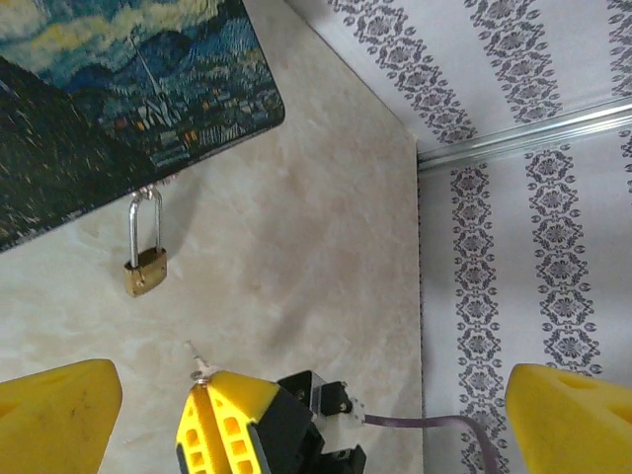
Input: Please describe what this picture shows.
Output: The picture shows a padlock beside a dark blue object decorated with a swirling painted landscape on a marbled surface, with a yellow and black gripping device below and patterned wallpaper to the right.
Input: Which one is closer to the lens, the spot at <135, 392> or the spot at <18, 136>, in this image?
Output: spot at <18, 136>
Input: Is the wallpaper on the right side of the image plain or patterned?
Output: Patterned
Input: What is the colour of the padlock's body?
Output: Brassy gold
